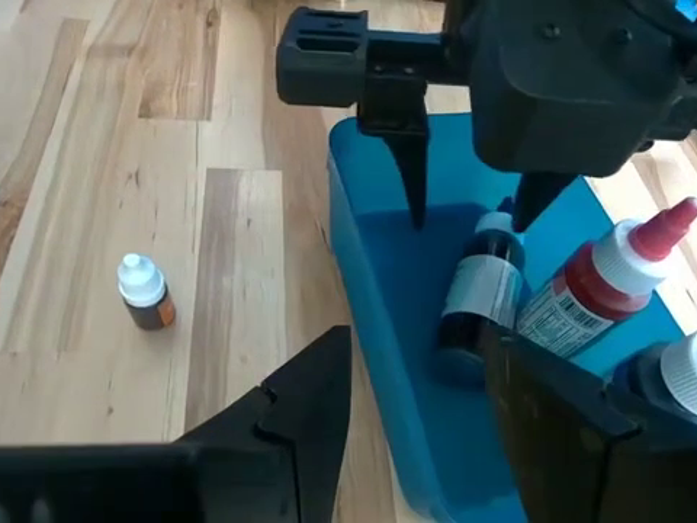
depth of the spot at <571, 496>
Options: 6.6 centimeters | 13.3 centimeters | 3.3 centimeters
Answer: 6.6 centimeters
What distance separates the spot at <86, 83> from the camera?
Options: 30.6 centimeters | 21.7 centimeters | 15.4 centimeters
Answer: 30.6 centimeters
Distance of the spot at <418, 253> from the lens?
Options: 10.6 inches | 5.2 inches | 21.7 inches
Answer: 10.6 inches
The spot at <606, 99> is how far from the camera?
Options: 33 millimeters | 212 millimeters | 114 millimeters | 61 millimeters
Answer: 114 millimeters
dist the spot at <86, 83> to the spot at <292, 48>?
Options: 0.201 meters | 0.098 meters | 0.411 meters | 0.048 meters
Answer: 0.201 meters
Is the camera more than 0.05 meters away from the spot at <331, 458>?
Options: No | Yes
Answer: Yes
